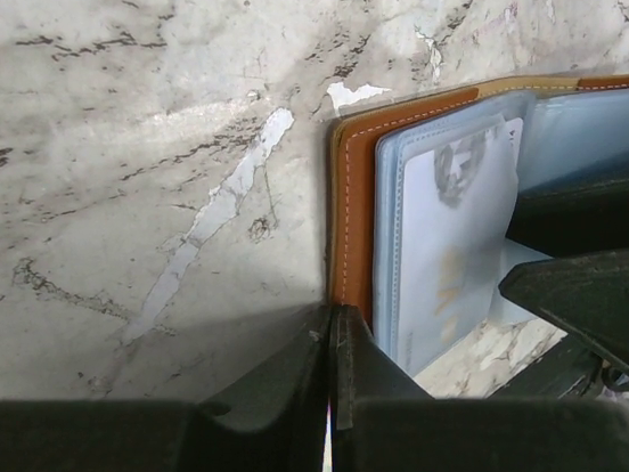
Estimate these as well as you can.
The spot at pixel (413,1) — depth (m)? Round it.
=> 0.12
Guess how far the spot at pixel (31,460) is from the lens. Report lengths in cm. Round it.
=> 3
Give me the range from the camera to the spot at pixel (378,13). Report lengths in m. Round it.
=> 0.12
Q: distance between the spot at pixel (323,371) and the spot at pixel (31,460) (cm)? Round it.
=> 6
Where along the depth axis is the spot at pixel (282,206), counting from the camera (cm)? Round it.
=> 12
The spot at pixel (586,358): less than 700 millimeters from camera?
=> yes
